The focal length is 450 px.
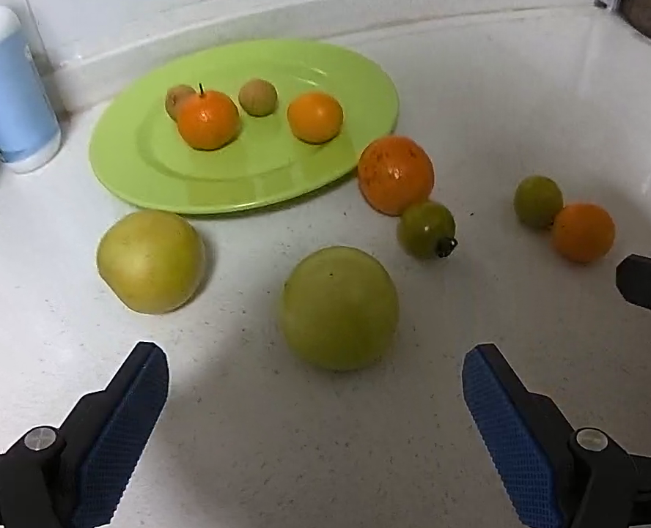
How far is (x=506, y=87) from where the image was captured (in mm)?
337

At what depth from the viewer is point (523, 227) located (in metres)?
0.236

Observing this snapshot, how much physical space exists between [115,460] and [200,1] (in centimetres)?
39.1

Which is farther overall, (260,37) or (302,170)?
(260,37)

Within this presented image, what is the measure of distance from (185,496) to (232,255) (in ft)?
0.411

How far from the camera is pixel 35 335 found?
0.667 feet

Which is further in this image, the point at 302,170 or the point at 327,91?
the point at 327,91

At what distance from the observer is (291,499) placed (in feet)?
0.507

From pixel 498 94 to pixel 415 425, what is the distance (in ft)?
0.907

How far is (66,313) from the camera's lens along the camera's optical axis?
8.37 inches

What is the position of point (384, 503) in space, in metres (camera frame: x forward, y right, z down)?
(0.152, 0.022, 0.091)

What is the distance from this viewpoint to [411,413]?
0.576 feet

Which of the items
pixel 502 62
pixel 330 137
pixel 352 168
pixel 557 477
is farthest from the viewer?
pixel 502 62

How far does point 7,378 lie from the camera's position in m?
0.186

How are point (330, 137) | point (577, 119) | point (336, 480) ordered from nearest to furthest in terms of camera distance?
point (336, 480), point (330, 137), point (577, 119)

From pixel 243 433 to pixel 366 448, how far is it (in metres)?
0.050

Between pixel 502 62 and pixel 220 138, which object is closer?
pixel 220 138

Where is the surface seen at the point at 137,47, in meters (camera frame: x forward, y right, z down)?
(0.338, -0.166, -0.189)

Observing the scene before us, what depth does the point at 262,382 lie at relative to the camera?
0.615ft

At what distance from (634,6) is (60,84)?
0.705 m

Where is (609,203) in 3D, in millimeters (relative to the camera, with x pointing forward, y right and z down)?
(245, 182, -35)

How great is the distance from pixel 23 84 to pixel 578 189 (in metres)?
0.389

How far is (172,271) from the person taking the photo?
7.36 inches
